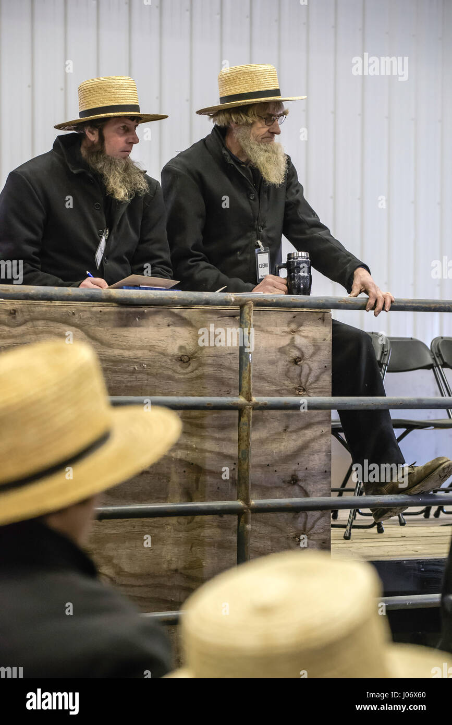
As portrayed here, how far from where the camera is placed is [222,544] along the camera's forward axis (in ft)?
13.9

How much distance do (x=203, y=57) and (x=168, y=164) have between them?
12.2 feet

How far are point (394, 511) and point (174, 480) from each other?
85 centimetres

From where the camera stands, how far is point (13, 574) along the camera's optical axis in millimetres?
1454

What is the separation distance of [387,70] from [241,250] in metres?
4.80

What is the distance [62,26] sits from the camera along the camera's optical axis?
895 cm

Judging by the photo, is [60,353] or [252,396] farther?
[252,396]

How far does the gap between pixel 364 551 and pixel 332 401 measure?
291 cm

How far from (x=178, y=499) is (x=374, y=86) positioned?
258 inches

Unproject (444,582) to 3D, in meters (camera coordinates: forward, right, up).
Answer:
(2.19, 0.31, -0.31)

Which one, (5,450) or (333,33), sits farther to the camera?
(333,33)

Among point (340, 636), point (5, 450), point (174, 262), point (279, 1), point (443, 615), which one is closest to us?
point (340, 636)

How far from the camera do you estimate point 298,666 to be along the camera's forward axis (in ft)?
3.43

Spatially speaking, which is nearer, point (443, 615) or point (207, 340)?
point (443, 615)

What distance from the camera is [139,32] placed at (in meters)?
9.20

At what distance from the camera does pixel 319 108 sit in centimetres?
994

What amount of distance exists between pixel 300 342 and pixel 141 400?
2.99 feet

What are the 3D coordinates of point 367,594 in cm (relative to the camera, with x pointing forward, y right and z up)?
(108, 10, -16)

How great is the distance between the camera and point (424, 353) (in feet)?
30.8

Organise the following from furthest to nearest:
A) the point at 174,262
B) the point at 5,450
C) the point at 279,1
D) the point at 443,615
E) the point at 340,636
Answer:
1. the point at 279,1
2. the point at 174,262
3. the point at 443,615
4. the point at 5,450
5. the point at 340,636

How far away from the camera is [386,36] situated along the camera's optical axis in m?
10.3

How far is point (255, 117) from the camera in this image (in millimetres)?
5996

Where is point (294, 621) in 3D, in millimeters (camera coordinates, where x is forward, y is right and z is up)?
(1048, 47, -176)
